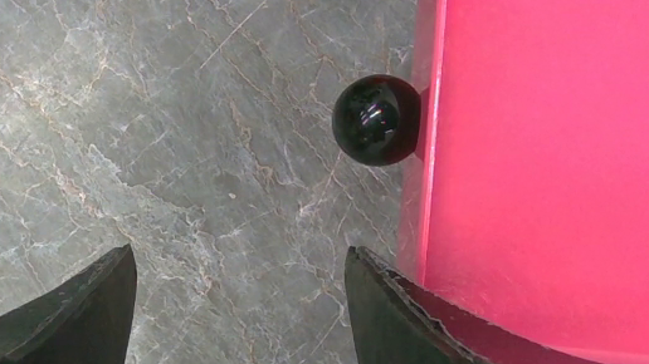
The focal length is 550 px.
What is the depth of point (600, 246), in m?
0.186
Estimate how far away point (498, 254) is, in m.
0.190
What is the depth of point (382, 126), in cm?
17.3
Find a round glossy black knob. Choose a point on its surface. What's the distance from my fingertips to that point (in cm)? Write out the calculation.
Where the fingertips would meet: pixel (239, 257), depth ≈ 15.0 cm
Round glossy black knob: pixel (379, 103), depth ≈ 17.4 cm
Ahead = object depth − fingertip depth = 17.4 − 15.0 = 2.4 cm
Right of the fingertips ≈ 4.4 cm
Down from the fingertips ≈ -4.6 cm
Straight-line distance = √(ahead² + right² + down²) = √(2.4² + 4.4² + (-4.6)²) = 6.8 cm
